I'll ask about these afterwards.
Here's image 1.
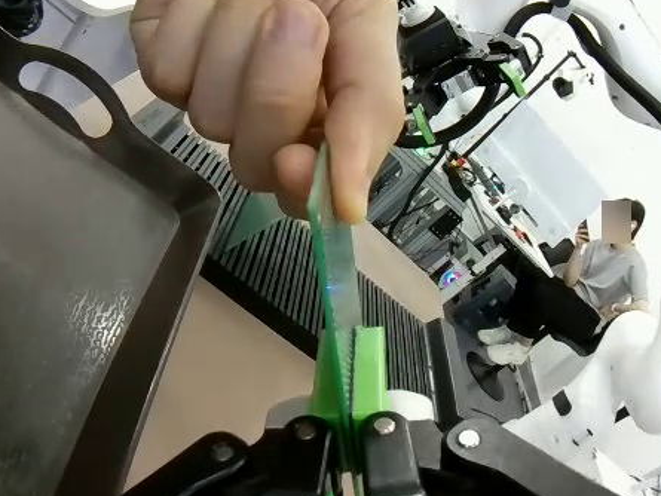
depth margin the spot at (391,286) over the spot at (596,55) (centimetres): 15.0
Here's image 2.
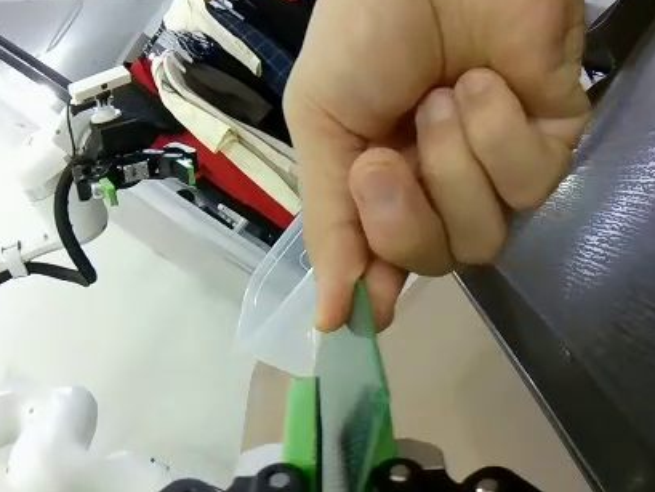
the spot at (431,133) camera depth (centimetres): 16.0
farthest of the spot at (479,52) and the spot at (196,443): spot at (196,443)
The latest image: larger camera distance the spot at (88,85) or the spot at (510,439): spot at (88,85)
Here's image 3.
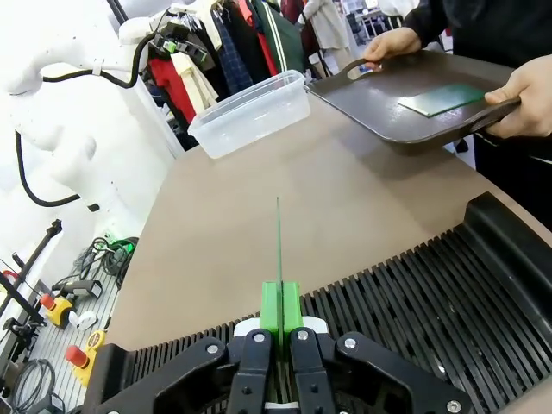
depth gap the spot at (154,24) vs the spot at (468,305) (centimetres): 51.0
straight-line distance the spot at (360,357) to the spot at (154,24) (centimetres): 94.6
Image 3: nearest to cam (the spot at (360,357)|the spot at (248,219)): spot at (360,357)
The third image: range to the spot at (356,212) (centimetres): 40.5
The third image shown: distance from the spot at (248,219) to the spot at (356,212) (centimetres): 18.3
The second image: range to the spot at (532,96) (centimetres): 15.2
